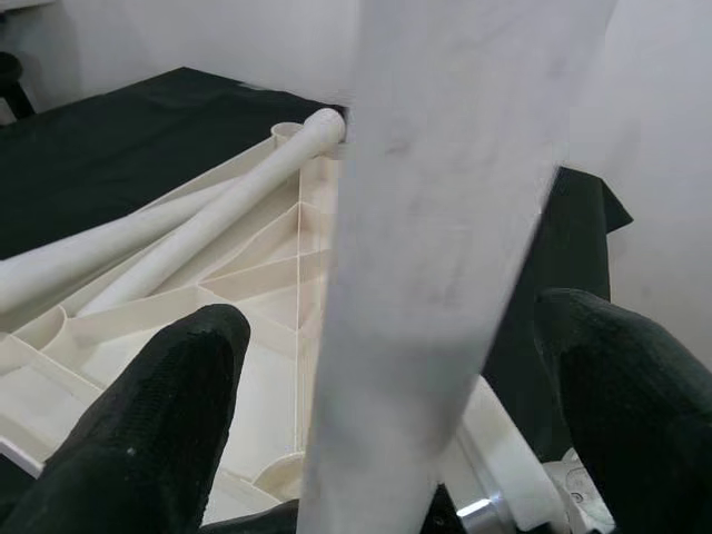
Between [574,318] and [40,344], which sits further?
[40,344]

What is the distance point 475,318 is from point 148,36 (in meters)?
0.98

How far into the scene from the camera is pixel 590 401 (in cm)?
7.9

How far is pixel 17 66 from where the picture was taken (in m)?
0.80

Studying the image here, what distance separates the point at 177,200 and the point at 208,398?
0.37 meters

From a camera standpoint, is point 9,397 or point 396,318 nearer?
point 396,318

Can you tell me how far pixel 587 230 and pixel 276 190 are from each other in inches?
14.17

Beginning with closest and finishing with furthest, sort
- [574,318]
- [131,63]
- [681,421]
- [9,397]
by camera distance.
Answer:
[681,421] → [574,318] → [9,397] → [131,63]

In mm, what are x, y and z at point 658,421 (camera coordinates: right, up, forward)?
(43, -22, 63)

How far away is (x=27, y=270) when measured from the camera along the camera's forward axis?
30.0cm

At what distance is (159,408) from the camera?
0.212ft

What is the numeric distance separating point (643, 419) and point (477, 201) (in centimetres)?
4.2

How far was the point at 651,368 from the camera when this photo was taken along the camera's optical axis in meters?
0.07

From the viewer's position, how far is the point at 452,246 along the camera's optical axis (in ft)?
0.20

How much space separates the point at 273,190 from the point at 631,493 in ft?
1.47

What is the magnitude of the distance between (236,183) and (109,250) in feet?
0.47

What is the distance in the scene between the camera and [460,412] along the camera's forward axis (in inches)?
2.88

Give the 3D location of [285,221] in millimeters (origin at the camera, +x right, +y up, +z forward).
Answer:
(-74, 44, 452)

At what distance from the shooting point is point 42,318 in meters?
0.30

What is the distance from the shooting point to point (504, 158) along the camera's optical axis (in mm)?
56

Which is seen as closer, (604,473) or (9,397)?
(604,473)

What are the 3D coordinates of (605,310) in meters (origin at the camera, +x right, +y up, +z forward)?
(0.045, -0.008, 0.082)

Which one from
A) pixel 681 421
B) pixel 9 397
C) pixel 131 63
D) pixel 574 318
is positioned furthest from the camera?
pixel 131 63
